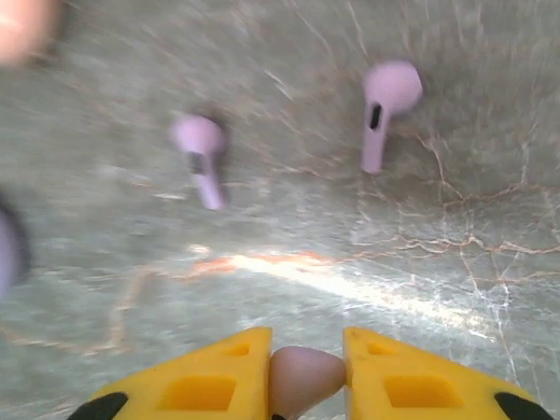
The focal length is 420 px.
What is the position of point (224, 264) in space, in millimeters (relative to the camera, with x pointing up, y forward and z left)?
(-20, 160, 20)

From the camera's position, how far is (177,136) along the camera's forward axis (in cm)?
15.2

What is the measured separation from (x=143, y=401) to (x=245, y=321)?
101 mm

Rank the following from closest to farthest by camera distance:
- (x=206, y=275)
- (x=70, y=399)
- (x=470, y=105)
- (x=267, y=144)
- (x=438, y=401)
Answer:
(x=438, y=401) → (x=470, y=105) → (x=267, y=144) → (x=206, y=275) → (x=70, y=399)

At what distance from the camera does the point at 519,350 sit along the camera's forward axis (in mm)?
133

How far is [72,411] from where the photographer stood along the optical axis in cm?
21.0

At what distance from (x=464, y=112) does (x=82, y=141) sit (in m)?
0.138

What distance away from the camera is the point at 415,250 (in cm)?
13.6

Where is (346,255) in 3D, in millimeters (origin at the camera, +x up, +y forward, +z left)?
(-16, 144, -23)

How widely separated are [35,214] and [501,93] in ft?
0.601

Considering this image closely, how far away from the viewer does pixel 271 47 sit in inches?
5.22

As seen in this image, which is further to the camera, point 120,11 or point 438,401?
point 120,11

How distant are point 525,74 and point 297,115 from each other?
0.068 meters

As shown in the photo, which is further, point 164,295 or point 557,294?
point 164,295

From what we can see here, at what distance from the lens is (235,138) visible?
0.476ft

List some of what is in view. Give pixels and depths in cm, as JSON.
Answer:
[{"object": "held earbud", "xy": [303, 377], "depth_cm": 9.1}, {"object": "grey table", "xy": [520, 203], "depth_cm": 12.1}]

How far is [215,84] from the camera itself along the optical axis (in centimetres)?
14.2

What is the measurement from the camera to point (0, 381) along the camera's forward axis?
22.0 centimetres
